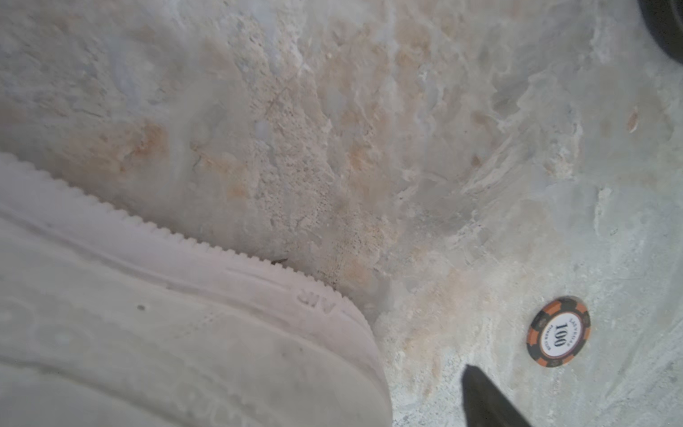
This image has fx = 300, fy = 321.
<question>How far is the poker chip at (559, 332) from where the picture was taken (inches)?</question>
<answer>6.8 inches.</answer>
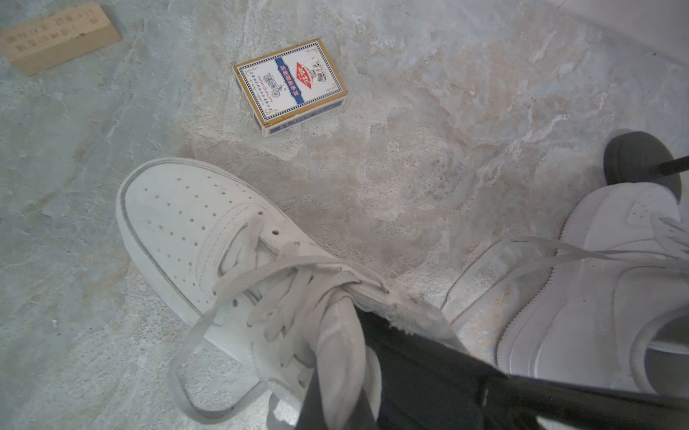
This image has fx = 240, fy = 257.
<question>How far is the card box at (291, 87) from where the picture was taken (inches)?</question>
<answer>8.4 inches.</answer>
